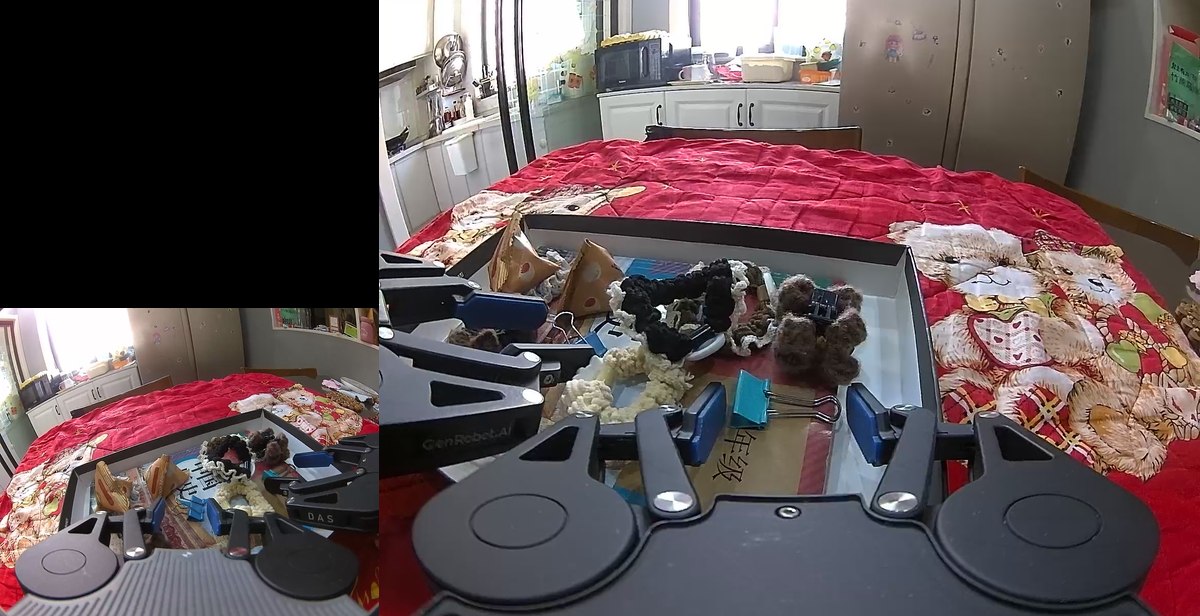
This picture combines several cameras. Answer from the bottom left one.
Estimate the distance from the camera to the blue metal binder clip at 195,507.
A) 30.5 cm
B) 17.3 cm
B
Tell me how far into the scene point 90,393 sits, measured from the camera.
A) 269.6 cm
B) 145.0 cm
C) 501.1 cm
B
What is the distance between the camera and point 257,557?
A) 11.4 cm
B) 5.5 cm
B
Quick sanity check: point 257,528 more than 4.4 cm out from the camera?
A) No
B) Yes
B
